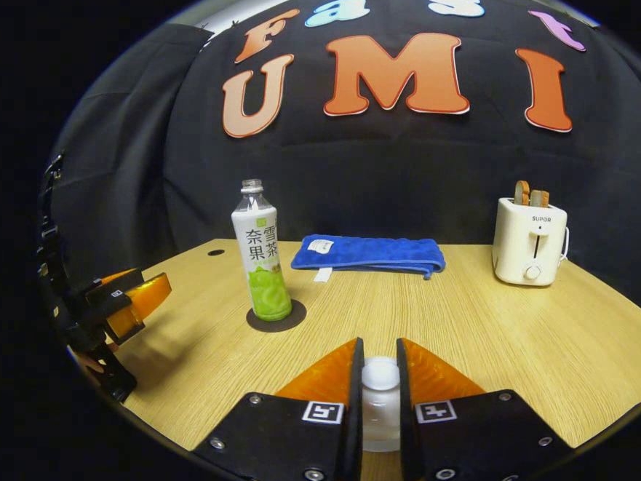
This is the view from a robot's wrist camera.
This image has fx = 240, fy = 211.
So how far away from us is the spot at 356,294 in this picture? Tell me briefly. Around 393mm.
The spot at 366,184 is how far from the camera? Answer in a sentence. The spot at 366,184 sits about 601mm away.
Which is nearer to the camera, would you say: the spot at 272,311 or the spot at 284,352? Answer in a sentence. That would be the spot at 284,352.
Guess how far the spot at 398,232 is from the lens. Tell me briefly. Estimated at 624mm.
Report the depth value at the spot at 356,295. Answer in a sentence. The depth is 388mm.
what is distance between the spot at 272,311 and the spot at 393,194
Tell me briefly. Approximately 455mm.
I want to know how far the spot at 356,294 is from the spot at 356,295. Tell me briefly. Straight line: 6mm.
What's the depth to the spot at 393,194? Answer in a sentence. The depth is 585mm.
